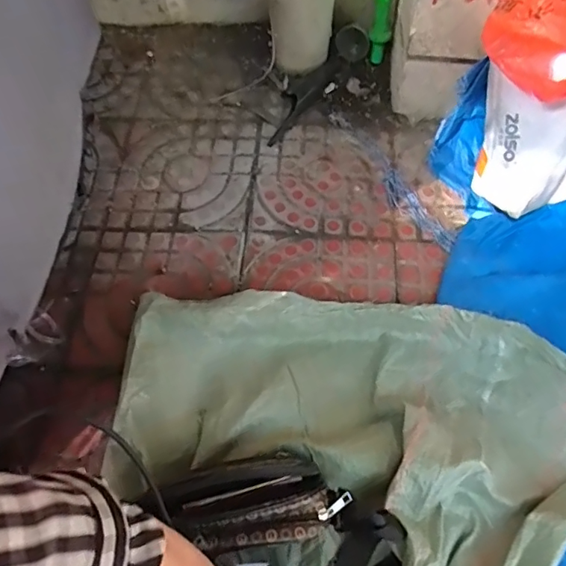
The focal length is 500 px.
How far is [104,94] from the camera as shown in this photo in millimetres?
971

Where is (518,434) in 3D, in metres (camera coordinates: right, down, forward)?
(0.315, 0.202, 0.655)

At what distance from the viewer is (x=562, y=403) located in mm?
640

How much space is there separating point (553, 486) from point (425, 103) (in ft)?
2.11

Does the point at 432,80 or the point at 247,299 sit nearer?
the point at 247,299

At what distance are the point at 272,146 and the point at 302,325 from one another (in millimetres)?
367

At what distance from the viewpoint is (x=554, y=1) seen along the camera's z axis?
592 millimetres

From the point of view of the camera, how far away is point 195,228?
0.84 meters

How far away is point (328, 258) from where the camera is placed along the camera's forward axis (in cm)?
80.2

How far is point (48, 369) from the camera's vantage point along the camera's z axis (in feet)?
2.41

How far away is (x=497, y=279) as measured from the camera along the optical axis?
2.494ft

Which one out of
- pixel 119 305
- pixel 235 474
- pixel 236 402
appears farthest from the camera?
pixel 119 305

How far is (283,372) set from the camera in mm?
675

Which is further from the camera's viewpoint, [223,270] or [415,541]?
[223,270]

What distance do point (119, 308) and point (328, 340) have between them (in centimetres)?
32.5

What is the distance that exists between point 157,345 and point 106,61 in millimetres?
659

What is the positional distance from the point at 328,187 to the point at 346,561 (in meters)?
0.56

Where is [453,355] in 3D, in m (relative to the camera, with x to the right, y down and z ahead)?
(0.247, 0.104, 0.708)

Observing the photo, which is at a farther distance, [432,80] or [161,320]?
[432,80]

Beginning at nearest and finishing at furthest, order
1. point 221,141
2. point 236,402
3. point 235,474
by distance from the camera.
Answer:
point 235,474 < point 236,402 < point 221,141

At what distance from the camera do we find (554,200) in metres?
0.81

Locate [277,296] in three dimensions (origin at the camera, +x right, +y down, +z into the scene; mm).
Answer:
(-8, 18, 699)

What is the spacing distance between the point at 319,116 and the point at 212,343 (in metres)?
0.49
